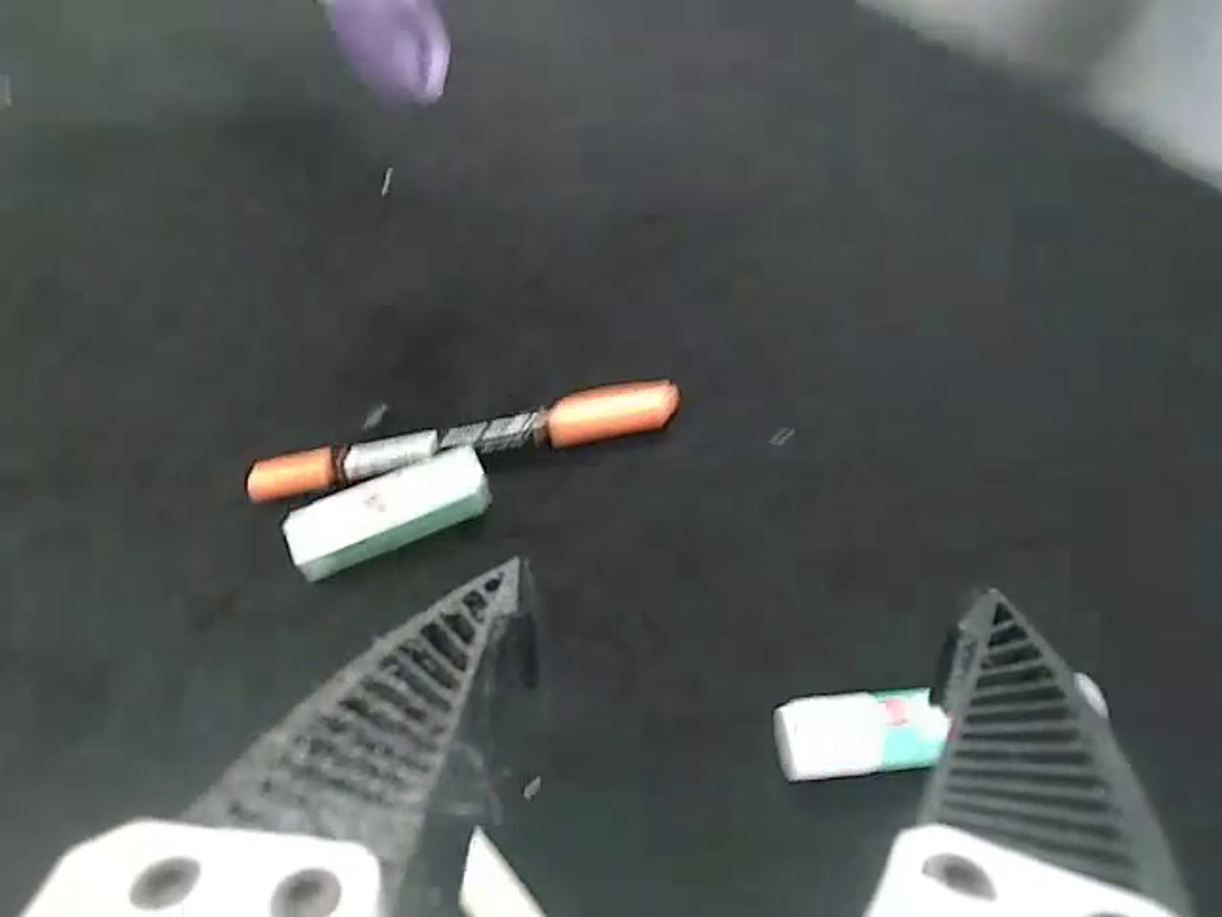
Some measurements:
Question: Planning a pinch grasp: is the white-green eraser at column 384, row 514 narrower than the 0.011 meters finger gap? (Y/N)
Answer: N

